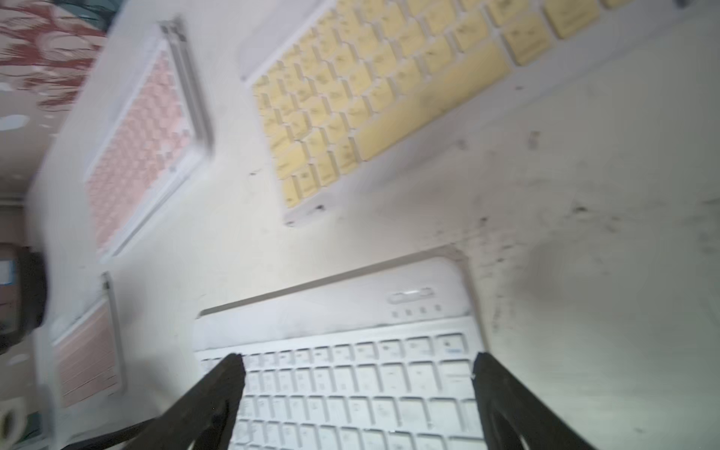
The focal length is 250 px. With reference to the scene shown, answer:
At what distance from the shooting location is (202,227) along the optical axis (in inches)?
9.55

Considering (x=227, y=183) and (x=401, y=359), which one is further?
(x=227, y=183)

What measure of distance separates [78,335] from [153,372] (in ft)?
0.754

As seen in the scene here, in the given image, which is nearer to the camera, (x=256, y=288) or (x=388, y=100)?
(x=388, y=100)

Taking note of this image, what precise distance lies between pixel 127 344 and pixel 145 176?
0.683ft

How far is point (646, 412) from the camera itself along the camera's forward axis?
0.100 metres

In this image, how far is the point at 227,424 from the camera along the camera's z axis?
0.085 metres

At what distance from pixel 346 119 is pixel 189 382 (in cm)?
28.1

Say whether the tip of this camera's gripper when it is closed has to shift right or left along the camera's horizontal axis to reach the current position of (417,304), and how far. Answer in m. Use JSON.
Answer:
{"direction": "right", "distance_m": 0.034}

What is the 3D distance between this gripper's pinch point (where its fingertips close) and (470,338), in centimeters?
6.8

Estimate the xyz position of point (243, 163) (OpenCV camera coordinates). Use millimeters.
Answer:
(-98, -47, 216)

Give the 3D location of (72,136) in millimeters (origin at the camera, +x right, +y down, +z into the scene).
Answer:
(-491, -138, 436)

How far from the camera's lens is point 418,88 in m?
0.143

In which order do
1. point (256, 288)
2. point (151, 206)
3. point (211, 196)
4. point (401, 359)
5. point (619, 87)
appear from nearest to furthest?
point (619, 87) → point (401, 359) → point (256, 288) → point (211, 196) → point (151, 206)

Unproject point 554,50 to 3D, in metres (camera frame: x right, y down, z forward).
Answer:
(0.088, -0.072, 0.114)

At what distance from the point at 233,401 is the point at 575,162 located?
6.45 inches

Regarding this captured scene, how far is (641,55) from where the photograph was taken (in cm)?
10.1

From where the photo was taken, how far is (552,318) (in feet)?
0.378

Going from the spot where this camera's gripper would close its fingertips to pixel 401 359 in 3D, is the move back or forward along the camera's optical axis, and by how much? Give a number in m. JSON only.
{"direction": "forward", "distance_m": 0.053}

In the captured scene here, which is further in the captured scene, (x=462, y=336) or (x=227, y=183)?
(x=227, y=183)

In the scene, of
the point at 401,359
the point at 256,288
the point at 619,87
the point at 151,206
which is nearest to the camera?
the point at 619,87

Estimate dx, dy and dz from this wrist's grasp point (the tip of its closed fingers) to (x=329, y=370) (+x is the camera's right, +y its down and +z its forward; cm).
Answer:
(-2.0, 4.4, 7.8)

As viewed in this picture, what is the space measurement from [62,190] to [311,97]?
572 millimetres

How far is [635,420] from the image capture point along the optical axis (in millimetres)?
102

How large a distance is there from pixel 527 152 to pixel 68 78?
2.206 feet

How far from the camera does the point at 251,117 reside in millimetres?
211

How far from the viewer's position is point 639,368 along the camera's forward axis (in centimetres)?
10.1
